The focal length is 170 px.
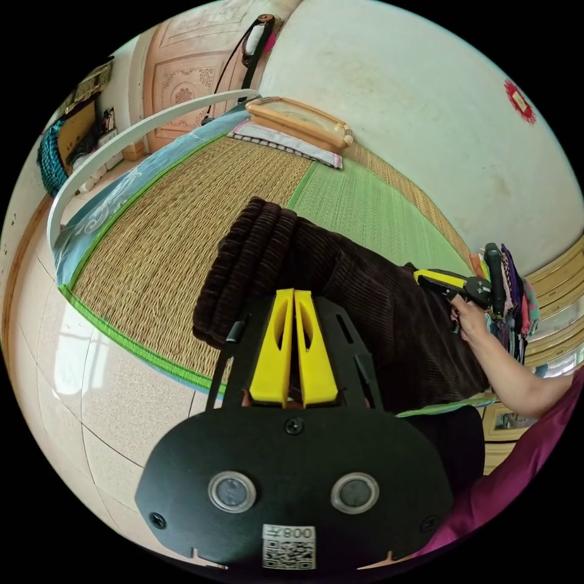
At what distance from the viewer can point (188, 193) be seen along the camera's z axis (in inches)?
16.92

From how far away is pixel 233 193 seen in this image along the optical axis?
49.2 centimetres

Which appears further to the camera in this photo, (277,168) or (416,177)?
(416,177)

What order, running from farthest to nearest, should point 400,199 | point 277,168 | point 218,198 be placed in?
1. point 400,199
2. point 277,168
3. point 218,198

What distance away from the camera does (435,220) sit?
3.581ft

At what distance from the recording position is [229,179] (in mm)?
504

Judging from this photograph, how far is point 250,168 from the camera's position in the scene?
1.823ft

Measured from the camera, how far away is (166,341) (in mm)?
306

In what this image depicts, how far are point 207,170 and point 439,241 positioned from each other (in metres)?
1.528

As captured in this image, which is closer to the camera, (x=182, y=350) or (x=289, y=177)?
(x=182, y=350)

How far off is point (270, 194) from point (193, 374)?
59.4 cm

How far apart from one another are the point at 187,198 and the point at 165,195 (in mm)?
83

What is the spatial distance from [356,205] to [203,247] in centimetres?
67.6

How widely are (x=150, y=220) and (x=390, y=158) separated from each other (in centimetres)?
177.5

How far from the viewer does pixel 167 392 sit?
0.957m

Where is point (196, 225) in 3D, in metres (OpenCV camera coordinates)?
(-0.277, -0.202, 0.412)

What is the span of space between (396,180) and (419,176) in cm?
40.1

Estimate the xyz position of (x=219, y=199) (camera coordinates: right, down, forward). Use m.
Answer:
(-0.239, -0.316, 0.466)

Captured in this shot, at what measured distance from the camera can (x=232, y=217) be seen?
1.526 feet

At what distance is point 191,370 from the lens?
12.22 inches

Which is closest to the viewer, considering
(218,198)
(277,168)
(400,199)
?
(218,198)

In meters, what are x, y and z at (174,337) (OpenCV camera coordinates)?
(-0.264, 0.089, 0.316)

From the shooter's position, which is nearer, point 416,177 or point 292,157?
point 292,157
